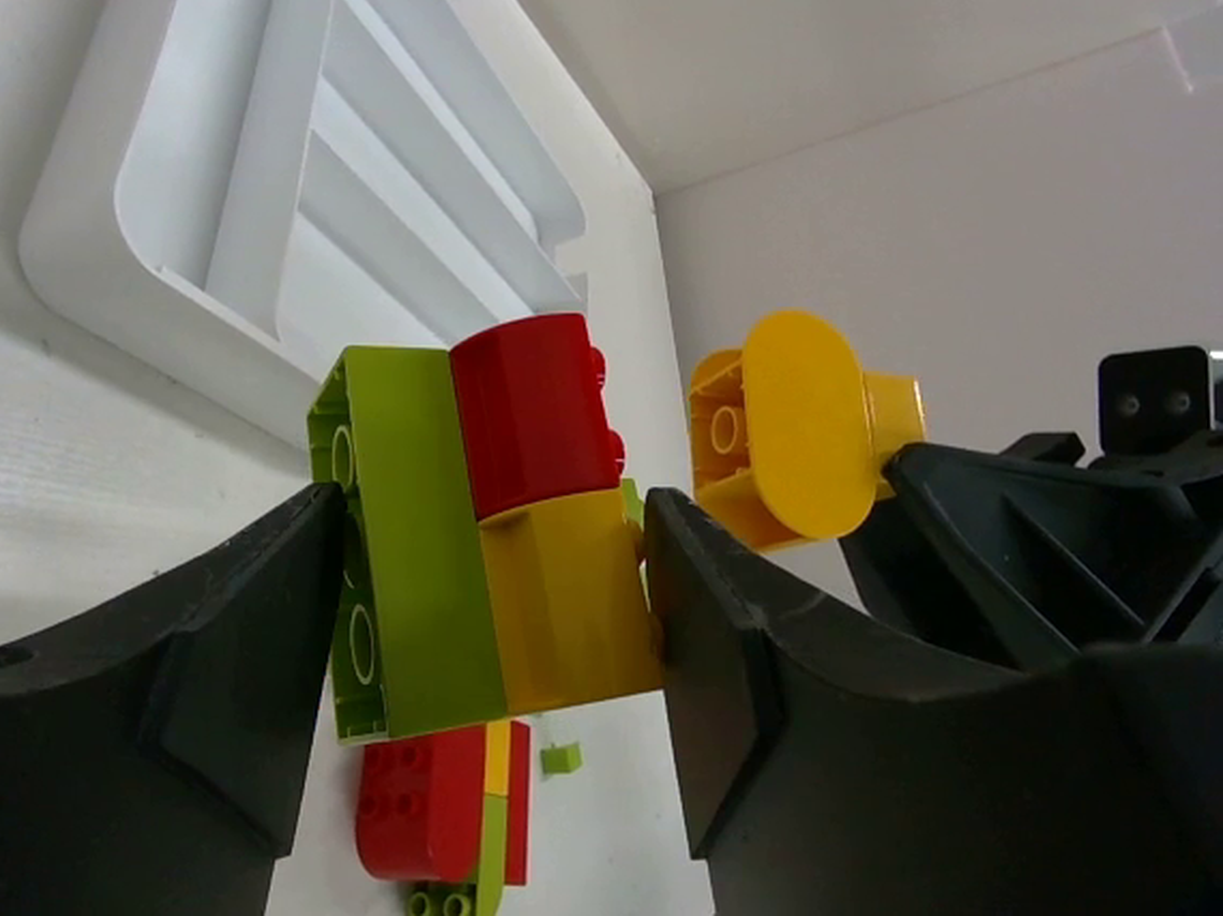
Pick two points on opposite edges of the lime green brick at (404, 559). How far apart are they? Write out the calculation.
True size ≈ 6.2 cm
Endpoints: (369, 349), (433, 730)
Size in the image = √((433 - 369)² + (730 - 349)²) = 386 px
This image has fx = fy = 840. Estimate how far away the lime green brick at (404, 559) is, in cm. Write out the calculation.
Distance = focal length × true size / size in the image = 840 × 6.2 / 386 = 13.5 cm
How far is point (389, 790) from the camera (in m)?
0.30
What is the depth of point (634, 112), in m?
0.84
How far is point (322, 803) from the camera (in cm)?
29.4
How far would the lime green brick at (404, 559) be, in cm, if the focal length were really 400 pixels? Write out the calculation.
Distance = focal length × true size / size in the image = 400 × 6.2 / 386 = 6.4 cm
